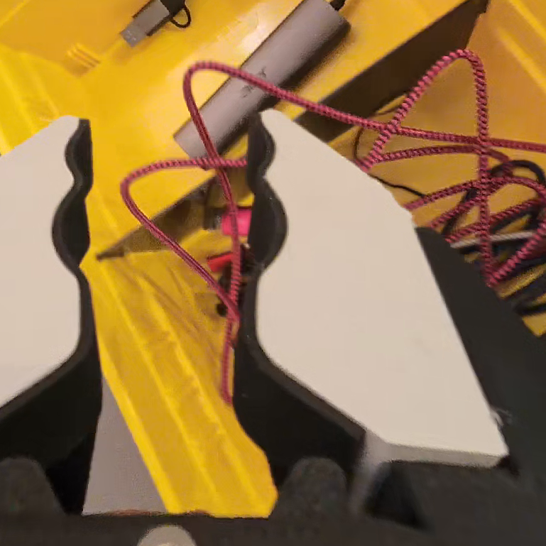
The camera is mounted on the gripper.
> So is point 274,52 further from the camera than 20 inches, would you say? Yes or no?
no
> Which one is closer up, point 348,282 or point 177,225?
point 348,282
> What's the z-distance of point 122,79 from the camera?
13.1 inches
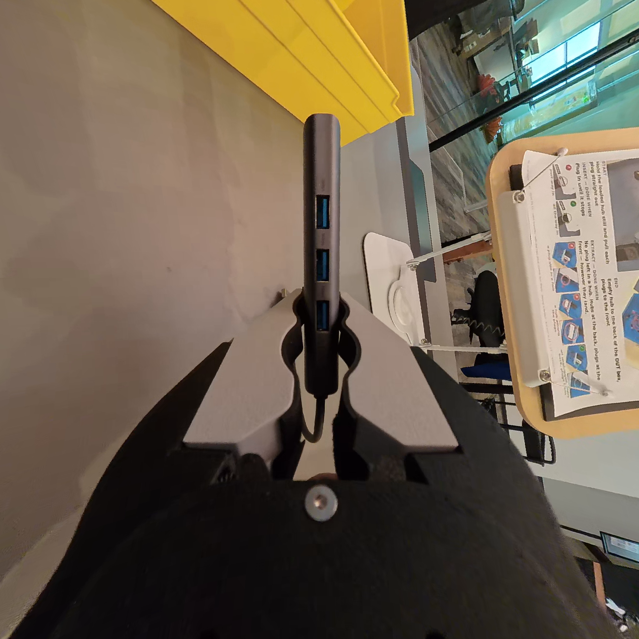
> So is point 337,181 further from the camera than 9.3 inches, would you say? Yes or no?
no
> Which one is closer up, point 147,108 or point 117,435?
point 117,435
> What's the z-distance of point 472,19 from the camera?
159.9 inches
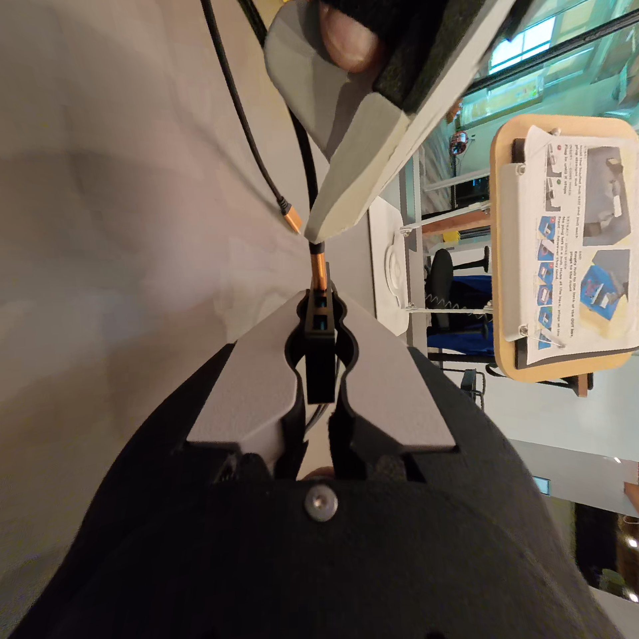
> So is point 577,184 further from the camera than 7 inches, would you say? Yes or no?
yes
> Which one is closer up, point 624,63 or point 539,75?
point 624,63
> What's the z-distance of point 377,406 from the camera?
2.9 inches
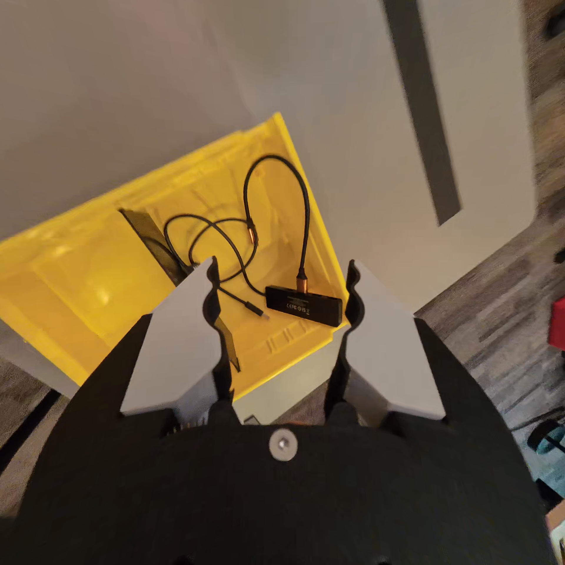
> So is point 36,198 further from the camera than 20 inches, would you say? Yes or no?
no
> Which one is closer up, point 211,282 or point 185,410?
point 185,410
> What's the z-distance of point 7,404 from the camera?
36.8 inches
